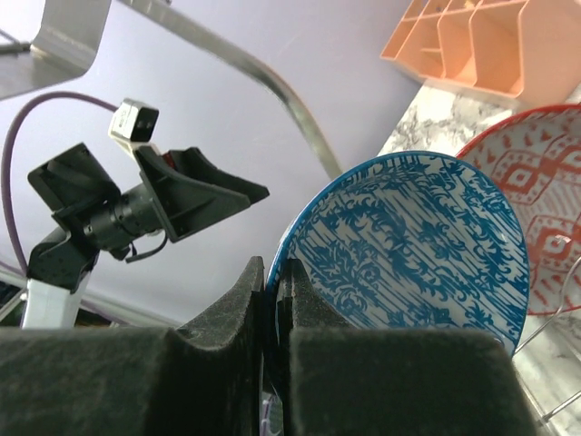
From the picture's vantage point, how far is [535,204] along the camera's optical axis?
22.9 centimetres

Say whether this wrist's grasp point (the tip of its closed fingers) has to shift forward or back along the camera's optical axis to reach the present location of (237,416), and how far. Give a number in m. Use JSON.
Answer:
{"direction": "back", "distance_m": 0.087}

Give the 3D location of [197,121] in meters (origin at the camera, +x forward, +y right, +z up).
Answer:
(0.663, -0.176, 0.183)

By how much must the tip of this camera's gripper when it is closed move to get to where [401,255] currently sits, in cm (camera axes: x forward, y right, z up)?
(1.5, 5.7, 0.2)

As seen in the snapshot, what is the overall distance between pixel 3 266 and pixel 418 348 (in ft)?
3.125

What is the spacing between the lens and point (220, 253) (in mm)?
797

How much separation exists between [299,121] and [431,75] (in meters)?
0.404

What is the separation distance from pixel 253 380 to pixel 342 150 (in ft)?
2.171

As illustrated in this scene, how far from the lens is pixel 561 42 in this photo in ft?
0.985

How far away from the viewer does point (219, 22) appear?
59.0 centimetres

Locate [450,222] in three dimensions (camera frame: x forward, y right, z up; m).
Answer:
(0.161, 0.072, -0.001)

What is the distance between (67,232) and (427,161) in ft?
1.337

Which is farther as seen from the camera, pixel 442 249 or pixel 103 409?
pixel 442 249

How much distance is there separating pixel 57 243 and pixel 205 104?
1.179ft

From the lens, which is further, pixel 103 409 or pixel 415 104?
pixel 415 104

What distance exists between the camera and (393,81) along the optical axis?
0.644m

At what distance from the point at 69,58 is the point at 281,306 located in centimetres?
18.8

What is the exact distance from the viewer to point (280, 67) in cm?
62.7

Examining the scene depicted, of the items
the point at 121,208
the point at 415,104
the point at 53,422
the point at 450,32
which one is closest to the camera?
the point at 53,422

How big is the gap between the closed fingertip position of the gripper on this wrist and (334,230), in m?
0.029

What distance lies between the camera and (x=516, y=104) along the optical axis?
1.146ft

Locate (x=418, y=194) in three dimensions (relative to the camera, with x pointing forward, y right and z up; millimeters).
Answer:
(157, 56, 11)

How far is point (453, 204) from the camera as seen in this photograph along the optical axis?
0.158 m

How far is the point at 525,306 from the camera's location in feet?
0.502

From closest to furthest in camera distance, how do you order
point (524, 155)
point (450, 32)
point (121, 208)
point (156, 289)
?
point (524, 155), point (121, 208), point (450, 32), point (156, 289)

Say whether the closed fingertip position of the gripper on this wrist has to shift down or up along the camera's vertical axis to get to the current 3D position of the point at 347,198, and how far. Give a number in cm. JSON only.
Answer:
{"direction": "up", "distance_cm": 2.7}

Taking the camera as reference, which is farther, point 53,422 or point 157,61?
point 157,61
